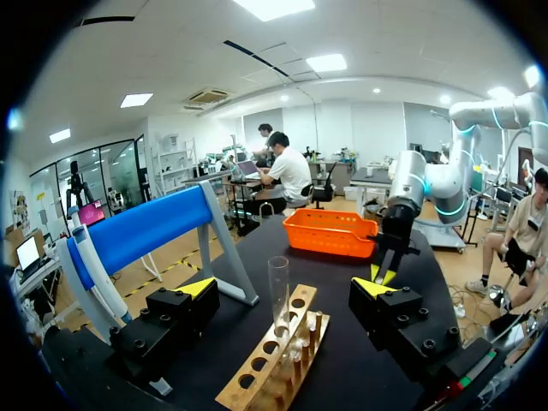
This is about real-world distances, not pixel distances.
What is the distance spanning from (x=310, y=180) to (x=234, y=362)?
202.4cm

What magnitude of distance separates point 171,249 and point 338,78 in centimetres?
424.8

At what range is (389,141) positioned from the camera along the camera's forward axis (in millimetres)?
4141

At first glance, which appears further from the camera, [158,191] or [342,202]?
[158,191]

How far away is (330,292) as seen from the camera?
0.39 metres

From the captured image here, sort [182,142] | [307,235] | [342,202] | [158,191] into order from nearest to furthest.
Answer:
[307,235]
[342,202]
[158,191]
[182,142]

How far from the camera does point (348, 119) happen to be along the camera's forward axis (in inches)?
171.35

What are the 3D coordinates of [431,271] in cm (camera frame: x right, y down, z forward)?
(42.4, 16.3, 36.7)

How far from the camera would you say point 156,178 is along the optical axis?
12.543 feet

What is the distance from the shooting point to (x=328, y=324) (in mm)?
300

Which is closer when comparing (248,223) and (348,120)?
(248,223)

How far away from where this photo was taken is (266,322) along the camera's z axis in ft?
1.05

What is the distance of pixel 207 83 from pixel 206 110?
1.85 m

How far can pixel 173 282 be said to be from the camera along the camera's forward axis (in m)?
1.51

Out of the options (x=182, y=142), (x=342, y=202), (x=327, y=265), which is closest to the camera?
(x=327, y=265)

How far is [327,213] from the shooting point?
641mm

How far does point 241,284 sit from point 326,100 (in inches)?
214.56

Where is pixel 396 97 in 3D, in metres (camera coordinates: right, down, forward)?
(2.970, -3.035, 3.306)

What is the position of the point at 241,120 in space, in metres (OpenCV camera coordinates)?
(-1.470, -3.435, 5.952)

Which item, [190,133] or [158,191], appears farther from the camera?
[190,133]

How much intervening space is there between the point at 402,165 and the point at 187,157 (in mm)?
5259

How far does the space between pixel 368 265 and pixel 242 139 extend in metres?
6.63

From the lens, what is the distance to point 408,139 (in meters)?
3.88
